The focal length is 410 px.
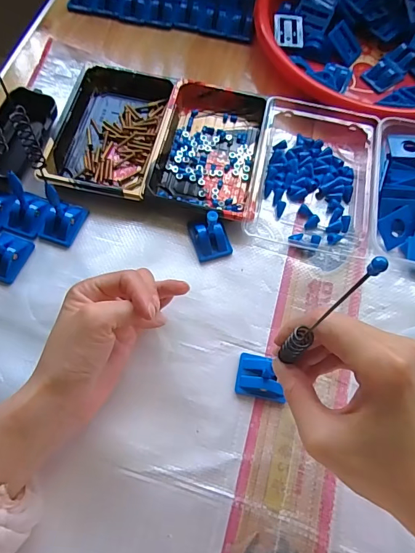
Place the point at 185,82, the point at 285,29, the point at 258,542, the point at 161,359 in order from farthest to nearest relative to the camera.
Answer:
the point at 285,29, the point at 185,82, the point at 161,359, the point at 258,542

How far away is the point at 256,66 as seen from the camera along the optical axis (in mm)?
507

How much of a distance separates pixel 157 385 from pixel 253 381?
8.1 centimetres

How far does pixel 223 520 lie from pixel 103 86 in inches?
18.03

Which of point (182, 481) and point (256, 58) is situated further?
point (256, 58)

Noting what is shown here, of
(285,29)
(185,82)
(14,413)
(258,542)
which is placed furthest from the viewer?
(285,29)

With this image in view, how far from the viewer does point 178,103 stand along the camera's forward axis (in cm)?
46.0

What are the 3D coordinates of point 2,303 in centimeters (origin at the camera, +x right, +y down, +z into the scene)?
(-18.4, 2.4, 36.6)

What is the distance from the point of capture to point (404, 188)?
406 mm

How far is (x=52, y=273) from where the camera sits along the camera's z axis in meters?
0.382

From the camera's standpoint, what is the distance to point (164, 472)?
0.312 metres

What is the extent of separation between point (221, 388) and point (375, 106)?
1.117 ft

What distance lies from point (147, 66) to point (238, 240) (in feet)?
0.974

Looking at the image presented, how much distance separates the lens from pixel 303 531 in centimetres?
30.2

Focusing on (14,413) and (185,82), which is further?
(185,82)

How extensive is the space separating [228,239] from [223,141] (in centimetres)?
12.4

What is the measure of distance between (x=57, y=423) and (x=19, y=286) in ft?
0.503

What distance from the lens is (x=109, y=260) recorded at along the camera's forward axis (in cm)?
38.9

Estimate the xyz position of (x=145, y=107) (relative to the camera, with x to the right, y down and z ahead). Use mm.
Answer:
(-71, -193, 466)

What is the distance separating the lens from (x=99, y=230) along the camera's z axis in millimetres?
404

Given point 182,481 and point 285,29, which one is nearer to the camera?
point 182,481

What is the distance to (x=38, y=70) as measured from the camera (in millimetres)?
482

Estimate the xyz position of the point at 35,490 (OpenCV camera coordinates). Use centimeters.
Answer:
(-12.5, 15.5, 29.7)
